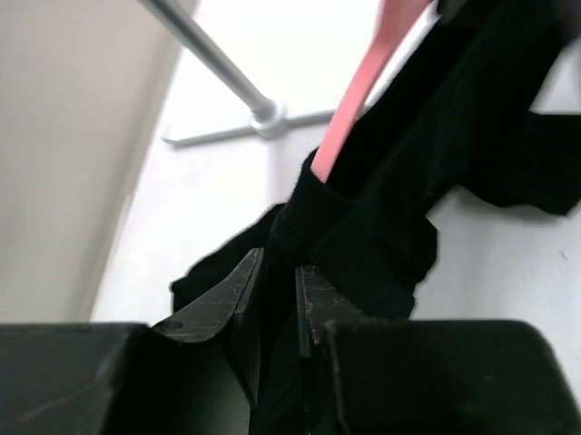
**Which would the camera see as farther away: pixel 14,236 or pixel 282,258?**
pixel 14,236

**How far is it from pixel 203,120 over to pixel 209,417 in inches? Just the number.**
21

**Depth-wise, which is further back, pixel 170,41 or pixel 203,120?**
pixel 170,41

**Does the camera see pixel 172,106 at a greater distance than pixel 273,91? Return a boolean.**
true

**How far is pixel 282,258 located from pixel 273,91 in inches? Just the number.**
17

